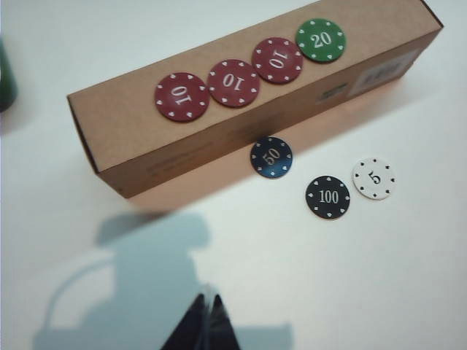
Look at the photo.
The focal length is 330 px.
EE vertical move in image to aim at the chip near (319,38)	up
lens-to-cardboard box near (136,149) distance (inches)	8.9
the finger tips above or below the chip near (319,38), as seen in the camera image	below
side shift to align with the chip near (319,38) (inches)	2.7 right
